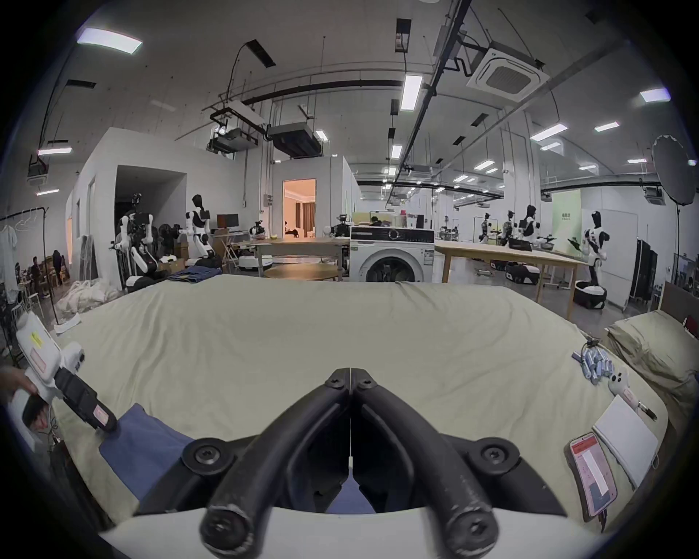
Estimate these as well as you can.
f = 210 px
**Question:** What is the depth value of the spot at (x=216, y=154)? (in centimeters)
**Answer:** 430.7

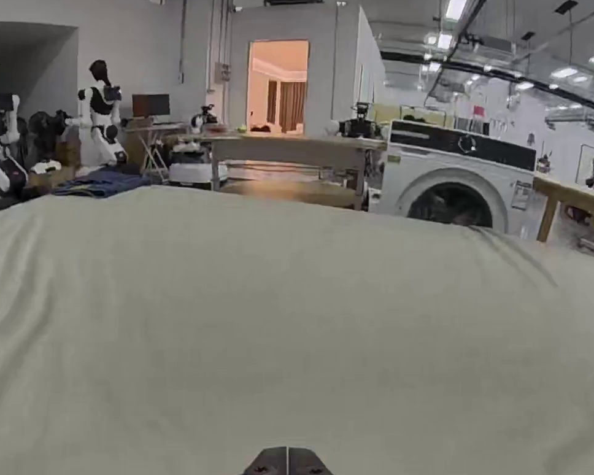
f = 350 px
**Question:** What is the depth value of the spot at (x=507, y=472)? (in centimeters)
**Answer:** 19.0

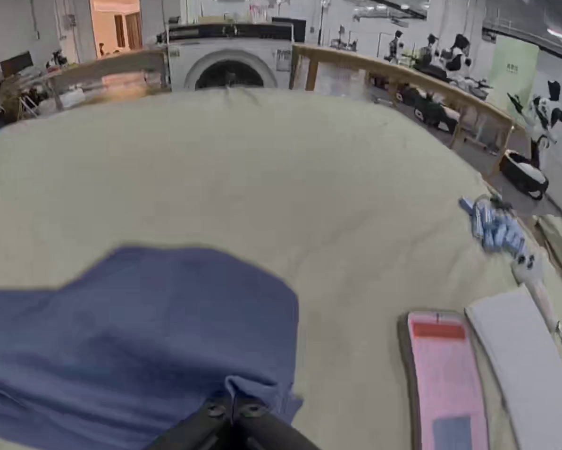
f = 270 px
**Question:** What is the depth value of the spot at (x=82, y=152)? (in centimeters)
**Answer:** 42.1

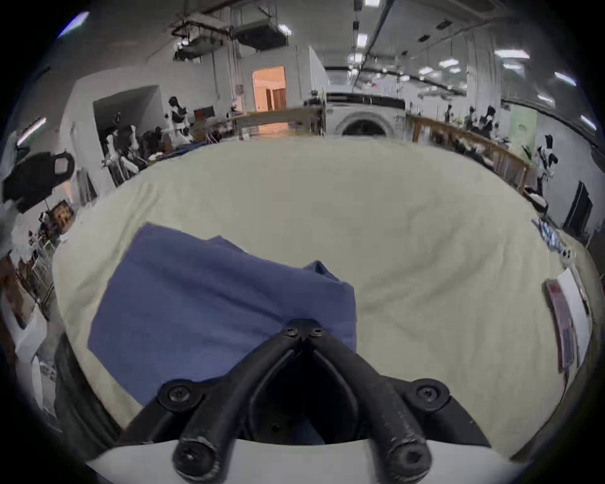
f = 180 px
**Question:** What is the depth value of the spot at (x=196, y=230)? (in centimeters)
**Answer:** 22.6

